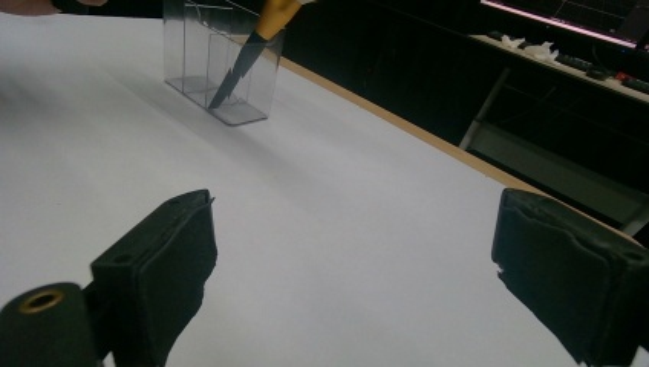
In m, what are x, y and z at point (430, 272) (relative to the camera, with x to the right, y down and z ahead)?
(0.081, 0.068, 0.252)

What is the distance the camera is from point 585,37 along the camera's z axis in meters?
1.272

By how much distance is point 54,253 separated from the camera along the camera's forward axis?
183mm

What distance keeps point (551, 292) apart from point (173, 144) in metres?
0.296

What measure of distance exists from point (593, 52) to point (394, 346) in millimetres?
1587

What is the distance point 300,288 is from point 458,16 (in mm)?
1642

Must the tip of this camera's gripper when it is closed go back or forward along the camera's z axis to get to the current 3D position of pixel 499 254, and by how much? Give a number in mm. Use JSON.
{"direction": "back", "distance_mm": 24}

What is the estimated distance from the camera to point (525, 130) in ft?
5.150

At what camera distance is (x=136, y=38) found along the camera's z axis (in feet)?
1.589

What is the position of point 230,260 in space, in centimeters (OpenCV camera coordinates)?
(-5.9, 4.9, 21.2)

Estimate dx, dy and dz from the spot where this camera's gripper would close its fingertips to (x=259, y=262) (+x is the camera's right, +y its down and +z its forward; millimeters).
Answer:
(-51, 45, 105)

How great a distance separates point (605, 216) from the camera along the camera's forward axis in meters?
1.508

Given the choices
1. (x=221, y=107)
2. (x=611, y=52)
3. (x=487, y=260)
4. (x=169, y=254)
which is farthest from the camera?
(x=611, y=52)

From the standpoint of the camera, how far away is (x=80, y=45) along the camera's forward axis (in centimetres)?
41.2

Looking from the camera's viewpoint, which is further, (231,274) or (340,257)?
(340,257)

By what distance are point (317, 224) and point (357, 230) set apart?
1.30 inches

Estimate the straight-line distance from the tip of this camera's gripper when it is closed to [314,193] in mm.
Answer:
183

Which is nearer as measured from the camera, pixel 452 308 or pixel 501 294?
pixel 452 308

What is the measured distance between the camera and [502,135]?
1599 millimetres

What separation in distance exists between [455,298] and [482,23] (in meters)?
1.561

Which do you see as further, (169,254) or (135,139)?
(135,139)

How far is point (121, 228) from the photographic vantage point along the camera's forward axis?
0.208m

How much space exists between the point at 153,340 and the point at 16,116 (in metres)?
0.312

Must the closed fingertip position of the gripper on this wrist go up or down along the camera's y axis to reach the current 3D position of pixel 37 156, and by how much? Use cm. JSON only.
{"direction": "up", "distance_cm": 2.6}

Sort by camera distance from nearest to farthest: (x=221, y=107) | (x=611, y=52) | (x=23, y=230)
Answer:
(x=23, y=230) → (x=221, y=107) → (x=611, y=52)

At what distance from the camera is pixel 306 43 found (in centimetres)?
155.0

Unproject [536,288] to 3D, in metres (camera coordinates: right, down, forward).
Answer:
(0.049, 0.024, 0.077)
